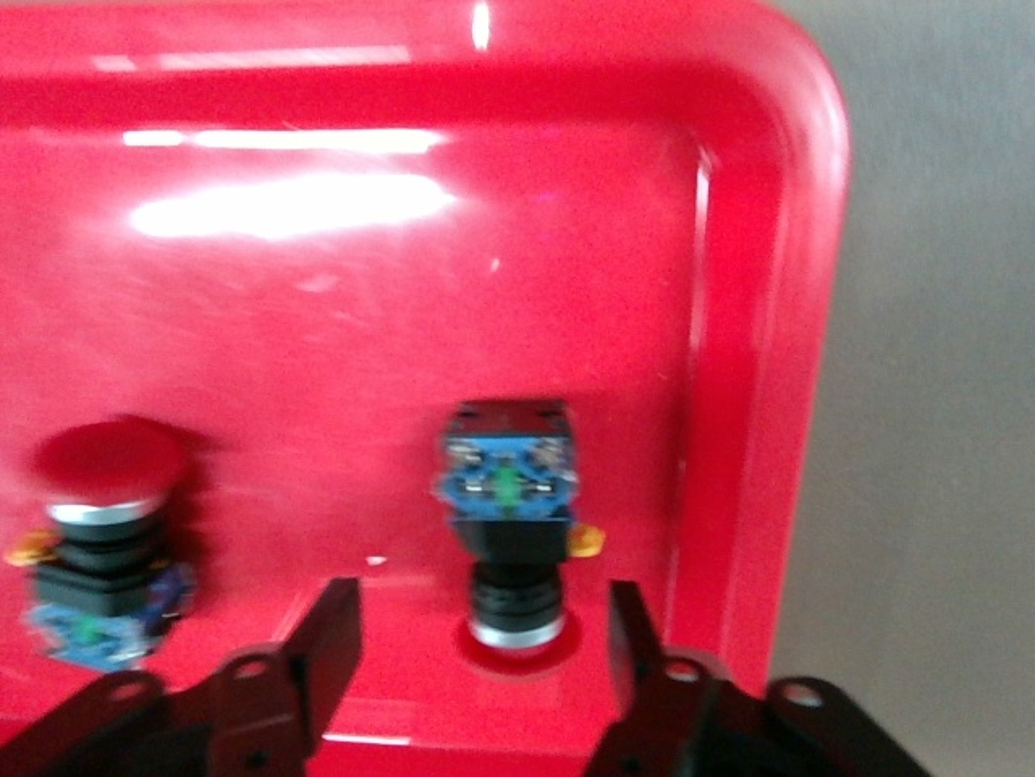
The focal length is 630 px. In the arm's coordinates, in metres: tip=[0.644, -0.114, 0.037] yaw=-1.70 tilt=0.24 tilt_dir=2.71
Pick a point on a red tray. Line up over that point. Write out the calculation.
Red tray: at (299, 227)
Going straight down, the gripper lands at: (487, 609)
Gap right in the image ≈ -0.050 m
Gap up in the image ≈ 0.101 m
Image right, in the arm's axes = (cos(yaw), sin(yaw)) = (cos(-1.70), sin(-1.70)) = (-0.129, -0.992)
Image up, in the arm's axes = (-sin(yaw), cos(yaw)) = (0.992, -0.129)
Move = gap right × image right + gap up × image up = -0.050 × (-0.129, -0.992) + 0.101 × (0.992, -0.129) = (0.107, 0.037) m
New position = tip + move = (0.644, -0.114) + (0.107, 0.037) = (0.751, -0.077) m
Length of the move = √(0.107² + 0.037²) = 0.113 m
Lined up before the move (within 0.02 m)? 0.113 ≥ 0.02, so no
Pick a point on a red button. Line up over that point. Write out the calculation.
Red button: at (114, 462)
Going straight down, the gripper lands at: (487, 609)
Gap right in the image ≈ -0.109 m
Gap up in the image ≈ 0.037 m
Image right, in the arm's axes = (cos(yaw), sin(yaw)) = (cos(-1.70), sin(-1.70)) = (-0.129, -0.992)
Image up, in the arm's axes = (-sin(yaw), cos(yaw)) = (0.992, -0.129)
Move = gap right × image right + gap up × image up = -0.109 × (-0.129, -0.992) + 0.037 × (0.992, -0.129) = (0.051, 0.103) m
New position = tip + move = (0.644, -0.114) + (0.051, 0.103) = (0.695, -0.011) m
Length of the move = √(0.051² + 0.103²) = 0.115 m
Lined up before the move (within 0.02 m)? 0.115 ≥ 0.02, so no
